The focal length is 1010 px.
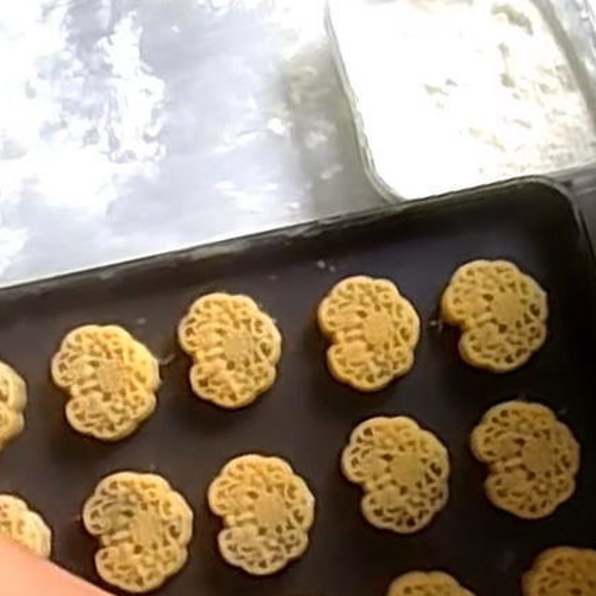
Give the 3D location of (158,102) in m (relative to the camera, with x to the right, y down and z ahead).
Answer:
(-0.091, -0.127, 0.653)

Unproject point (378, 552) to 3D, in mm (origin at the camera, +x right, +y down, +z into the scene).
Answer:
(44, 138, 545)

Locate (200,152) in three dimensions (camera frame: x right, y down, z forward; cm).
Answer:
(-6.3, -9.4, 64.8)

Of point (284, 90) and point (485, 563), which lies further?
point (284, 90)

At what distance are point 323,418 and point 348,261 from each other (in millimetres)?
90

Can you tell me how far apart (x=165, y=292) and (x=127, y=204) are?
0.336 ft

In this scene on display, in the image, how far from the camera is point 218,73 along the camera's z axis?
2.150ft

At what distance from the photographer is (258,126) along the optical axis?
2.131 feet

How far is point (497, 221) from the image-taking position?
1.837 ft

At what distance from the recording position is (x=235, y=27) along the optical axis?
2.169ft

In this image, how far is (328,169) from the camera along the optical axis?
2.109ft

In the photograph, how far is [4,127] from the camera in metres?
0.648

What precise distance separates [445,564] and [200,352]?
0.177 meters

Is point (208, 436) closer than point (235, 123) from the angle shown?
Yes

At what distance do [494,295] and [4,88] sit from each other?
34.2cm

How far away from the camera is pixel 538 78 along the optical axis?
62.2 centimetres

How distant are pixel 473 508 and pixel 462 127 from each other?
0.757 feet

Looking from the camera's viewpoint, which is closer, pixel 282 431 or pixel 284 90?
pixel 282 431

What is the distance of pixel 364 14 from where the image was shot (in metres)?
0.619

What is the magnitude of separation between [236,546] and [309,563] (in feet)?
0.137

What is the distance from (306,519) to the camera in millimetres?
530
